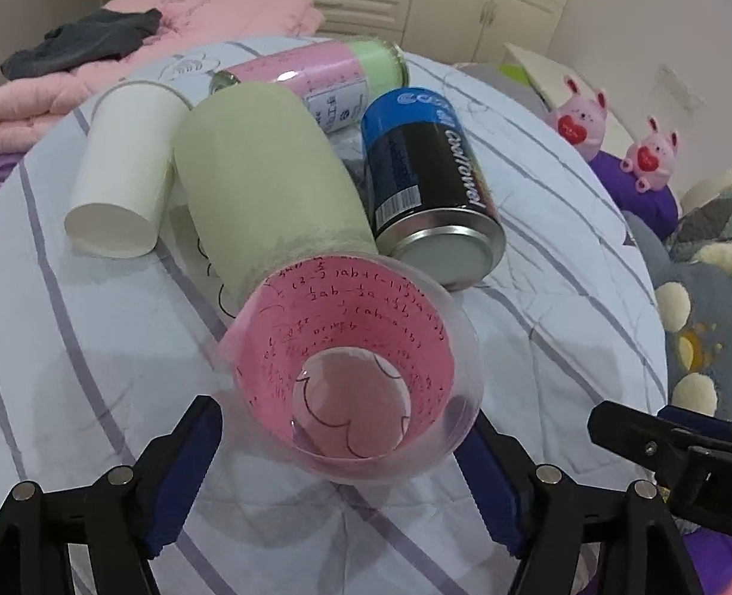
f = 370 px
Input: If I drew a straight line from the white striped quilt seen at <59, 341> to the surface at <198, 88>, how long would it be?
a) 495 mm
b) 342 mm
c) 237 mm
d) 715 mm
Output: c
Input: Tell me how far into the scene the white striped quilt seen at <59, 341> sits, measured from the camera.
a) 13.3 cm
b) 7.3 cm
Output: a
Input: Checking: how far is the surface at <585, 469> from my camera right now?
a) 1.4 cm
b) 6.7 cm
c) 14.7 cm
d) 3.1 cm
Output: c
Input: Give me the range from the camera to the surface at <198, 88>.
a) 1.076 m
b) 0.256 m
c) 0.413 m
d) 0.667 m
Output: b
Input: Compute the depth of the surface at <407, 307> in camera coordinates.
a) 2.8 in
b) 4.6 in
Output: b
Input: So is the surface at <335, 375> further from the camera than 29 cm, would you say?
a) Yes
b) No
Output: b
